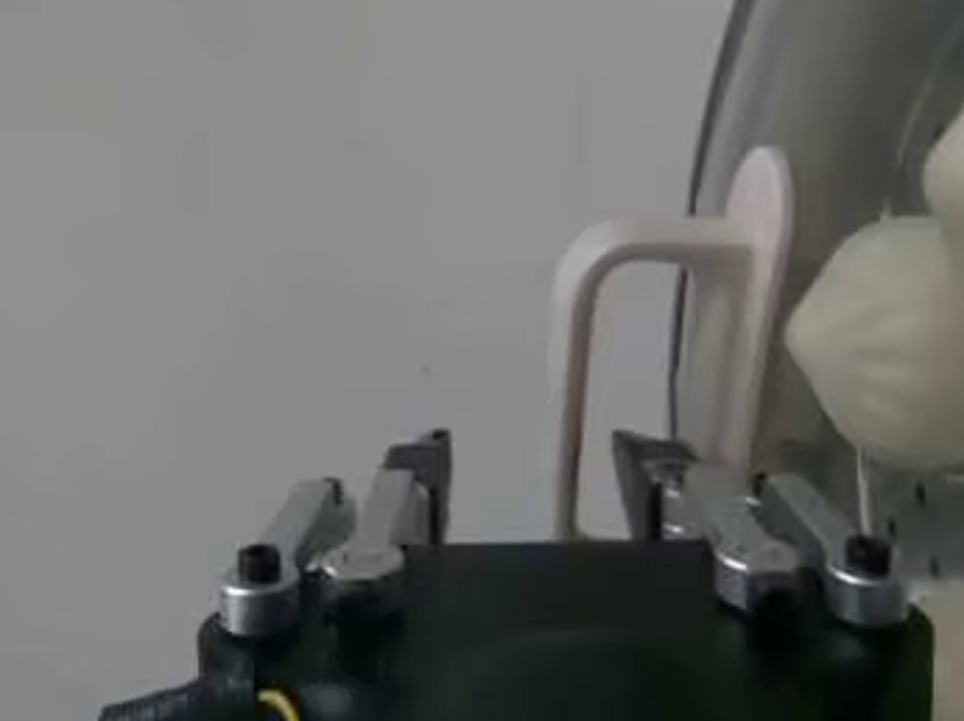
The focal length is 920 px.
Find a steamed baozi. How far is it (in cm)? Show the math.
Location: (898, 350)
Edge pixels: (839, 246), (962, 459)
Apparent size = √((962 − 839)² + (459 − 246)²) = 246 px
True size ≈ 7.1 cm
Distance = focal length × true size ÷ apparent size = 920 × 7.1 ÷ 246 = 26.6 cm
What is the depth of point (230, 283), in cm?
55.7
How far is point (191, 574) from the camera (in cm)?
59.3
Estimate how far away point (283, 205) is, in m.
0.55
